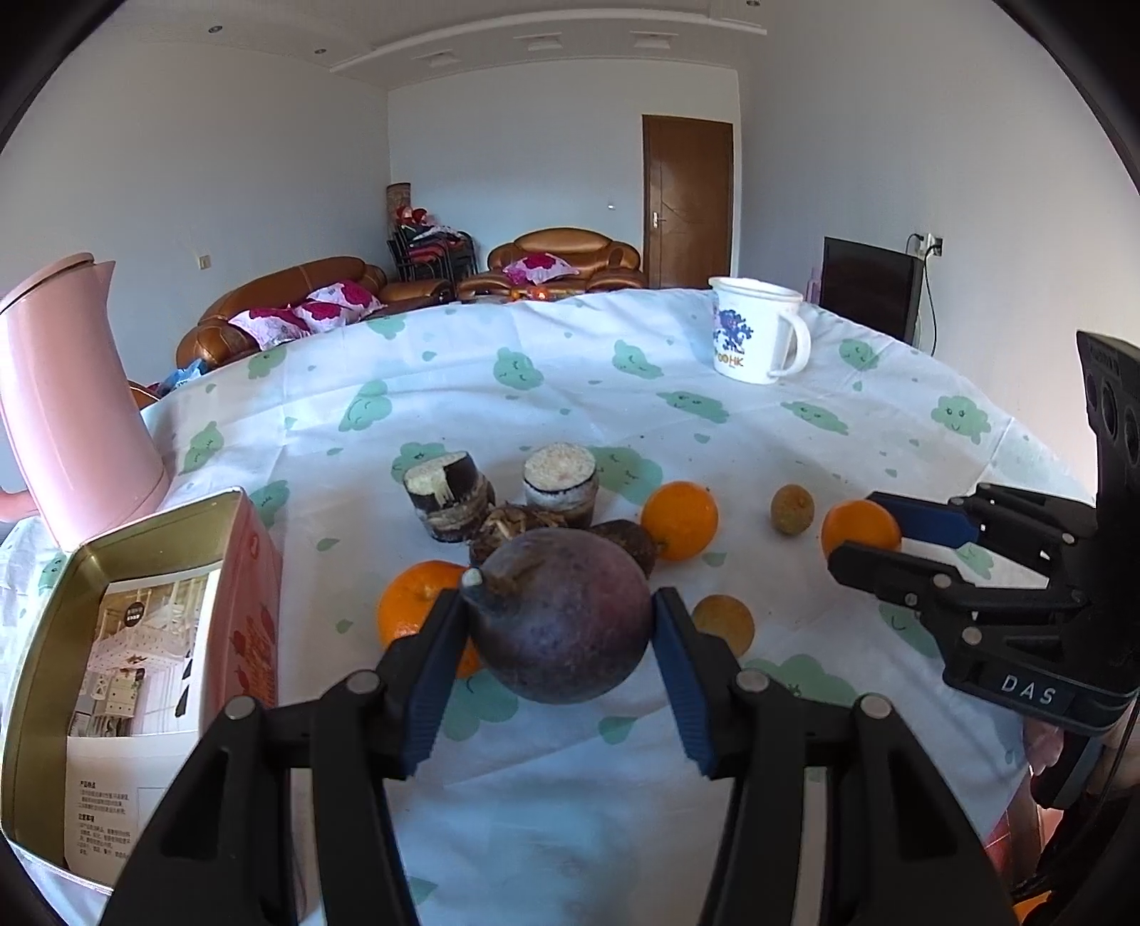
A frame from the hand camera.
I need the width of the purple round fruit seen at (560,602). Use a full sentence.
The purple round fruit seen at (560,602) has a width of 47 mm.
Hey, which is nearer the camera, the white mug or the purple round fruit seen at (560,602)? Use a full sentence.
The nearer to the camera, of the white mug and the purple round fruit seen at (560,602), is the purple round fruit.
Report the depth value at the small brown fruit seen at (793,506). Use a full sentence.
The small brown fruit seen at (793,506) lies at roughly 205 mm from the camera.
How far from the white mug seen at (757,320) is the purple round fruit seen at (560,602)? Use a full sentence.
Between the purple round fruit seen at (560,602) and the white mug seen at (757,320), the distance is 369 mm.
